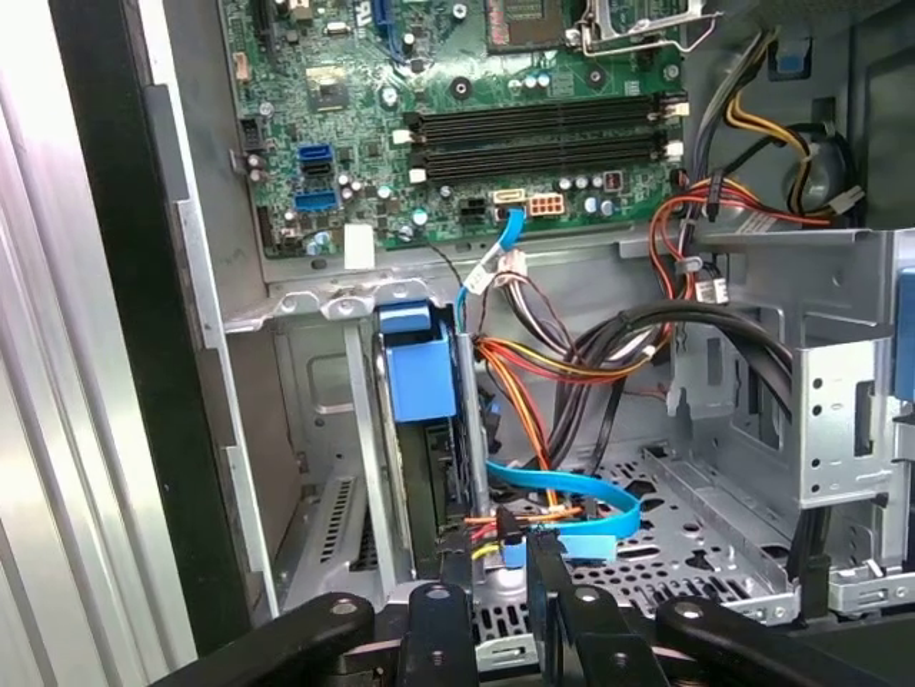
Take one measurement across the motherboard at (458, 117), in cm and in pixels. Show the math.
Actual span ≈ 23.9 cm
Endpoints: (240, 129), (683, 105)
Apparent span = sqrt((683 - 240)^2 + (129 - 105)^2) = 444 px
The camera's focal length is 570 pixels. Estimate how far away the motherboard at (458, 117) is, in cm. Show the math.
Depth = focal length * actual span / apparent span = 570 * 23.9 / 444 = 30.7 cm
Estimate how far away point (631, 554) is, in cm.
26.3
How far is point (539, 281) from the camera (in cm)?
34.5
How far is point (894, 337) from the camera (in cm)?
19.9
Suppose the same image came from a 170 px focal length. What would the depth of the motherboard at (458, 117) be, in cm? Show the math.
Depth = focal length * actual span / apparent span = 170 * 23.9 / 444 = 9.2 cm
